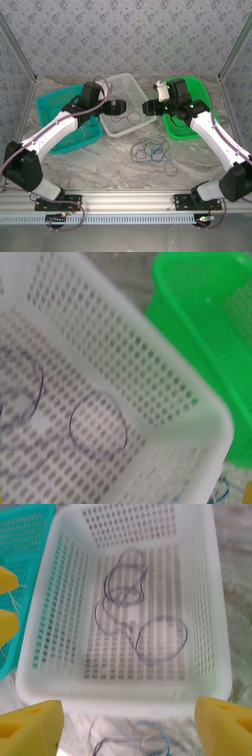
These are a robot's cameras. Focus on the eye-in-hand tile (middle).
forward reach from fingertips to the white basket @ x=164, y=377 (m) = 0.20
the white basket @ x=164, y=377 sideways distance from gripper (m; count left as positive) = -0.05
